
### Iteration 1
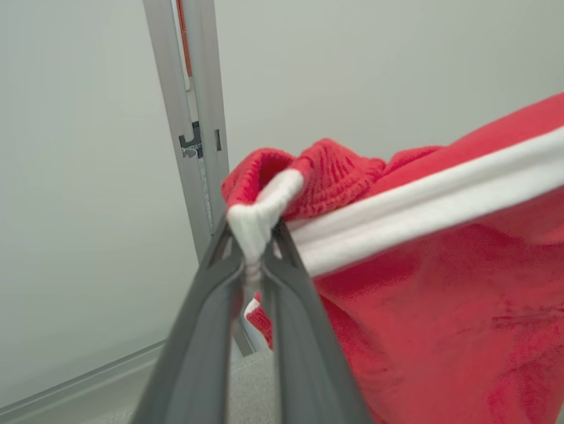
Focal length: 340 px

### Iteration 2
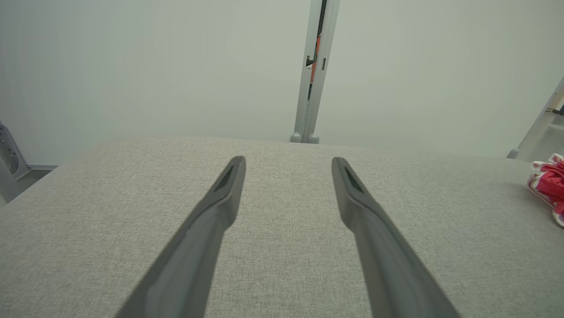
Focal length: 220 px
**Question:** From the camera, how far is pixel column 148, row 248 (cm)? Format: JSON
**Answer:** {"answer_cm": 21.3}

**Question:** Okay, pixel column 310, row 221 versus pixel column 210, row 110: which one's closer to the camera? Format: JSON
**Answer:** {"answer": "pixel column 310, row 221"}

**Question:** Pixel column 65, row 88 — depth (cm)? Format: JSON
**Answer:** {"answer_cm": 63.7}

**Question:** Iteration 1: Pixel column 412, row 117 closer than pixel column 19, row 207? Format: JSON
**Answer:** {"answer": false}

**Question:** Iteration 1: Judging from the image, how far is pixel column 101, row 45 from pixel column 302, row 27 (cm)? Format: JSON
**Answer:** {"answer_cm": 24.9}

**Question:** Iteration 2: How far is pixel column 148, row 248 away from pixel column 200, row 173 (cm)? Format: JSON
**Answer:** {"answer_cm": 13.0}

